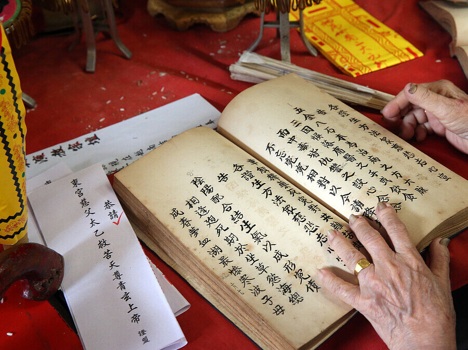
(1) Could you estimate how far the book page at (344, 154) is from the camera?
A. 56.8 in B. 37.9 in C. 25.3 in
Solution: C
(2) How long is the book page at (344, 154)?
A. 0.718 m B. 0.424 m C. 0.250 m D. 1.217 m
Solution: C
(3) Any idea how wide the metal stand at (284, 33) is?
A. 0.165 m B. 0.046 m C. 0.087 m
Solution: C
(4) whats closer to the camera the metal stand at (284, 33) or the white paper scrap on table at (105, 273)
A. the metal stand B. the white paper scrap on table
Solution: B
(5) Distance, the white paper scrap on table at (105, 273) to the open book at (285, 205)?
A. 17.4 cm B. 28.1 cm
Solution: A
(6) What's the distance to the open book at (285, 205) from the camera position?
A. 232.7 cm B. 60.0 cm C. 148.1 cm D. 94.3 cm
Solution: B
